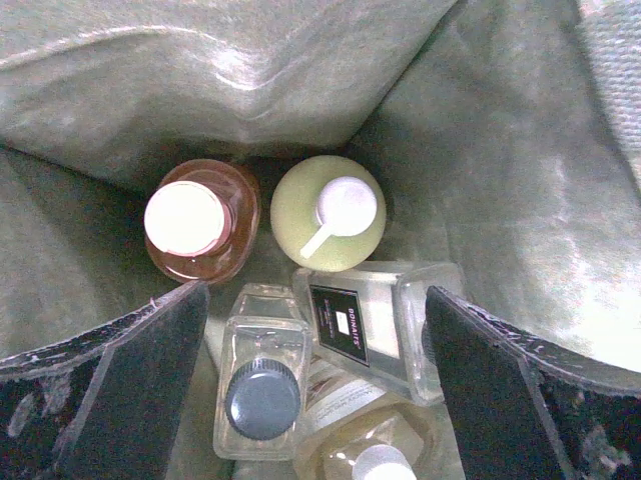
Measured from the camera, point x=235, y=388 is 179 millimetres away.
Measured from the camera, point x=481, y=177 is 177 millimetres away.
In this image, the depth of point x=572, y=222 is roughly 137 millimetres.
Measured from the camera, point x=81, y=210 is 181 millimetres away.
Between point x=40, y=187 and point x=385, y=135, the one lying at greater depth is point x=385, y=135.
The scene depth at point x=381, y=403 is 230 millimetres.
The 3D distance between point x=381, y=403 and point x=81, y=210 comes to 190 millimetres.
